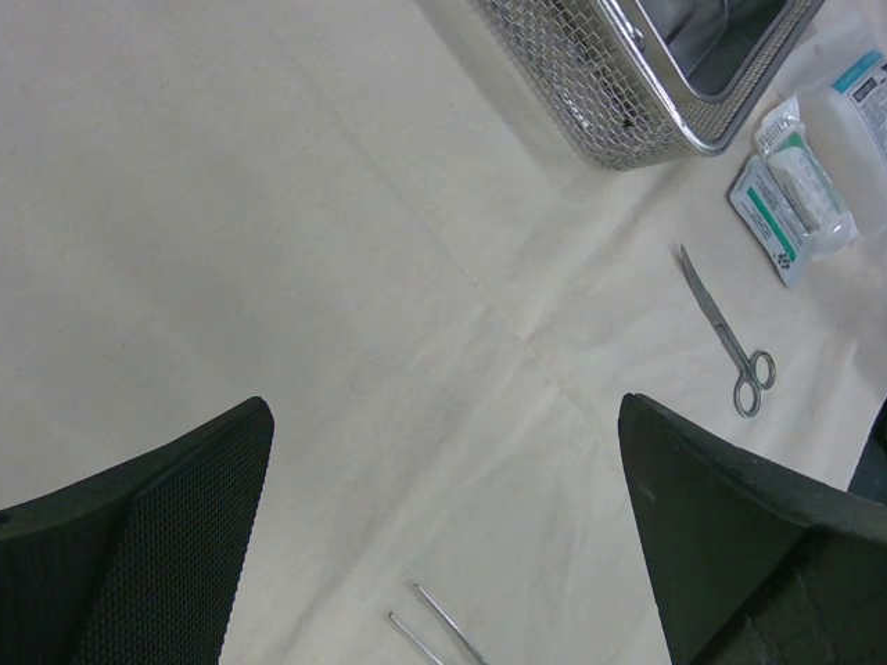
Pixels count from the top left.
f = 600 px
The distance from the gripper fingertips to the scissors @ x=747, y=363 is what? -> 13.3 inches.
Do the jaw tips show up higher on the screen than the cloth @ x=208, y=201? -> No.
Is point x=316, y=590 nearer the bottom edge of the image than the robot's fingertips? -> Yes.
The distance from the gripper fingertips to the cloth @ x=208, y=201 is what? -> 5.9 inches.
